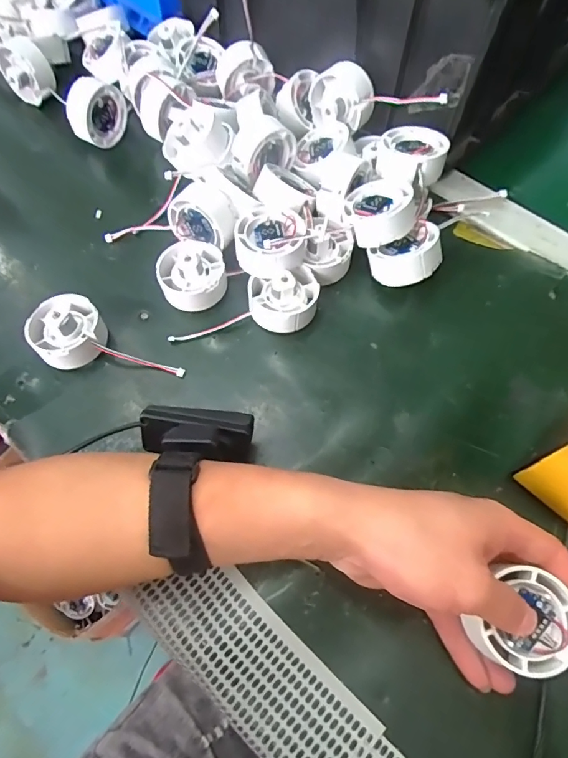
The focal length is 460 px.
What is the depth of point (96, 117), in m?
0.438
